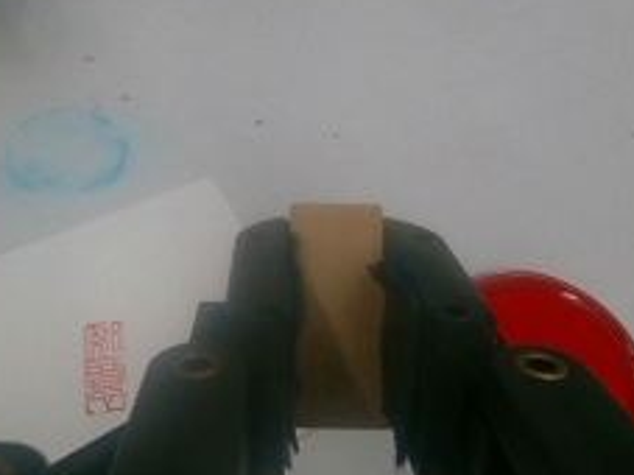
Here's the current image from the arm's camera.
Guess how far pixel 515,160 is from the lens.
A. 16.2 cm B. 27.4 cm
B
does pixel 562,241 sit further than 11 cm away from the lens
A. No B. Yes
B
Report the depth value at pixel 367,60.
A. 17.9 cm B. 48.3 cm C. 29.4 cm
C
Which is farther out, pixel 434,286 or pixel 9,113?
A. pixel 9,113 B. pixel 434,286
A
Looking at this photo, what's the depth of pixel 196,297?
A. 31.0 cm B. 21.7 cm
B
